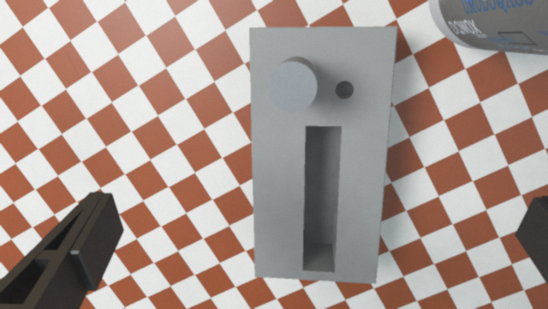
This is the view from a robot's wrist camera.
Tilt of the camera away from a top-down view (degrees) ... 18 degrees
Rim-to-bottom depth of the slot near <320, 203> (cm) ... 2.6 cm
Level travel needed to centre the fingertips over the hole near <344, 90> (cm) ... 2.6 cm
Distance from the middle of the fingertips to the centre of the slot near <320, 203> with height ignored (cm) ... 2.7 cm
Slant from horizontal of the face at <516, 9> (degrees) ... 90 degrees
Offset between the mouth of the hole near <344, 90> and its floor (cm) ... 0.7 cm
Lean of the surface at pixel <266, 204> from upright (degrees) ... 90 degrees
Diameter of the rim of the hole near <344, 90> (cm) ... 0.7 cm
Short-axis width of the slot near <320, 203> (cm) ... 1.5 cm
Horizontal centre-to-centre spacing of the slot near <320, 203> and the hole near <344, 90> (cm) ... 5.0 cm
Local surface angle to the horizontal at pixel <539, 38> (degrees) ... 90 degrees
